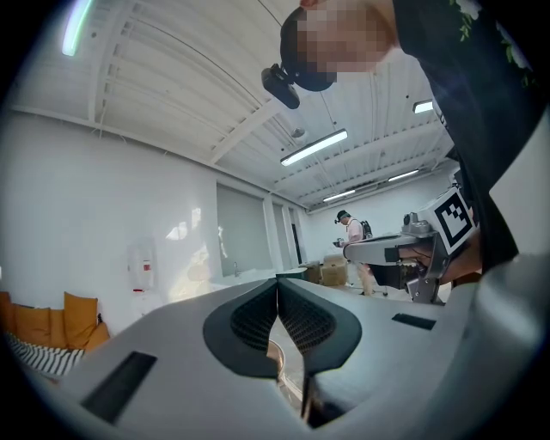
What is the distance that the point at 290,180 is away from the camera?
3392 millimetres

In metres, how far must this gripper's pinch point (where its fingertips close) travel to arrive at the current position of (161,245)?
1.913

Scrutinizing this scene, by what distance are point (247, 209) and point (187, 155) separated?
1.734 metres

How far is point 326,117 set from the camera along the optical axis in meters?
1.666

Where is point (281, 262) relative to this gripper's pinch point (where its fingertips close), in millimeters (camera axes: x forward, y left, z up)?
(3322, -190, -1164)

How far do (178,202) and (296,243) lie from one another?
3959 mm

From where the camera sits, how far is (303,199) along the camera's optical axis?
4.907 metres

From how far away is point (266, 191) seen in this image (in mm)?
3697

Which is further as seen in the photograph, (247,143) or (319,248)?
(319,248)

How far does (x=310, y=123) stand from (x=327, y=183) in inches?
105.58

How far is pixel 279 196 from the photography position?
431.5cm

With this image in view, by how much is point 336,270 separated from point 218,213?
2.998m

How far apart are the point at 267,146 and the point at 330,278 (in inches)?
130.10

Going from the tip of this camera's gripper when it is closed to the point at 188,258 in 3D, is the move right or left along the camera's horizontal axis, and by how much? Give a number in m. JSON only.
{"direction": "left", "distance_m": 1.208}

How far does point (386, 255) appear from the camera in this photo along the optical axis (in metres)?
0.135

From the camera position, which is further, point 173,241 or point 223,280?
point 223,280

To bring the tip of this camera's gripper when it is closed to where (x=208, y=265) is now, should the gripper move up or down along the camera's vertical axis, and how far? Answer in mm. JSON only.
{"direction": "down", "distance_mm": 683}

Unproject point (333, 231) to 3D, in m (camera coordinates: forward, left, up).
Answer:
(5.033, -2.449, -0.555)

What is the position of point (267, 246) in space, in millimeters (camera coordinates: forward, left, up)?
(3408, 173, -752)

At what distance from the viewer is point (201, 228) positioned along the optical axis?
1.882 m

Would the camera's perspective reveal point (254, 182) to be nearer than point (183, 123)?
No

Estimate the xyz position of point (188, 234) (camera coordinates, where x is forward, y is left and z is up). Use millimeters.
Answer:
(1684, 1245, -235)

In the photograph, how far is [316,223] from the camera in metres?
5.389

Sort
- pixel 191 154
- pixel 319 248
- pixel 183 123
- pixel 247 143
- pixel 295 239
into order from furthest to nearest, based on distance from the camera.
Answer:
1. pixel 319 248
2. pixel 295 239
3. pixel 247 143
4. pixel 191 154
5. pixel 183 123

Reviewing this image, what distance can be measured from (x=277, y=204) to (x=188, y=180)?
2.926 meters

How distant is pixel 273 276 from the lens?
2245mm

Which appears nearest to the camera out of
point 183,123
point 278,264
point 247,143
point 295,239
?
point 183,123
